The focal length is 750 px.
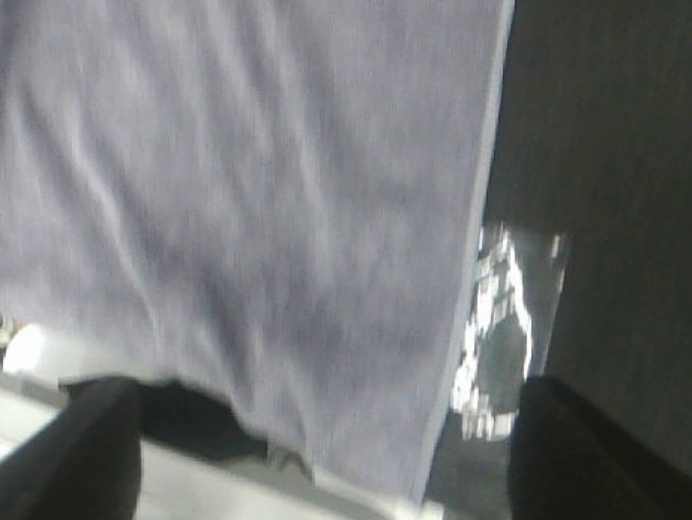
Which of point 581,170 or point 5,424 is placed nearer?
point 581,170

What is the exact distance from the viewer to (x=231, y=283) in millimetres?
338

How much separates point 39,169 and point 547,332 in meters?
0.243

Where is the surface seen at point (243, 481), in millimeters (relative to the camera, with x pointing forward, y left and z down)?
(569, 77, 166)

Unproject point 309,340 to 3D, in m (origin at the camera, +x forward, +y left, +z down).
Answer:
(0.333, 0.016, 0.036)

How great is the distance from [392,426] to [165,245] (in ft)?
0.428

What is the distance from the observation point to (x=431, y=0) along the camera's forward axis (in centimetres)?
30.2

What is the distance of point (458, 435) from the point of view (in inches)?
12.68

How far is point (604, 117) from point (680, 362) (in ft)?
0.326

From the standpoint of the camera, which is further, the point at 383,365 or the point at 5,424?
the point at 5,424

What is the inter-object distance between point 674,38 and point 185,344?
240 millimetres

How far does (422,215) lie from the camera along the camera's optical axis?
0.314 metres

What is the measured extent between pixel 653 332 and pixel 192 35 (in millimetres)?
228

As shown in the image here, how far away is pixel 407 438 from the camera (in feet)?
1.072

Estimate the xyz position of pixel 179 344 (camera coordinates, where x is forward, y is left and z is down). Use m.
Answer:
(0.348, 0.077, 0.039)

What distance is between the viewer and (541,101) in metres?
0.298

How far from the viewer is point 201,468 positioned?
0.571 metres

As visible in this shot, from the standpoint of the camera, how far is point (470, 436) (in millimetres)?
321

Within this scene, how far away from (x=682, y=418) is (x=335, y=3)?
216mm

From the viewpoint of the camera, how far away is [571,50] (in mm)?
293

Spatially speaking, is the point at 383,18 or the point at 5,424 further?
the point at 5,424
